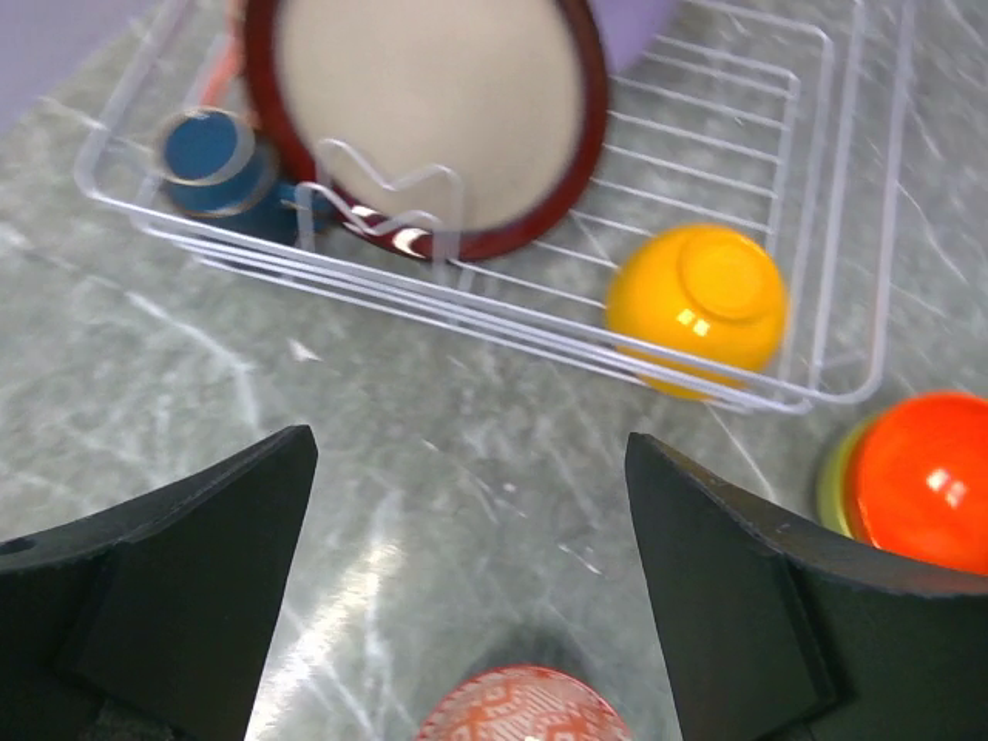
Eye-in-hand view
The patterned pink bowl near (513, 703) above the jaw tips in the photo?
no
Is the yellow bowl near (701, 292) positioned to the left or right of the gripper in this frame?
right
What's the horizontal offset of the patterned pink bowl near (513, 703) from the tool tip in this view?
right by 0.018 m
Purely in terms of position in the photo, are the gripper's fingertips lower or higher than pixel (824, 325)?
lower
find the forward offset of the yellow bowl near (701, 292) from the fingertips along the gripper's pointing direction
about 0.164 m
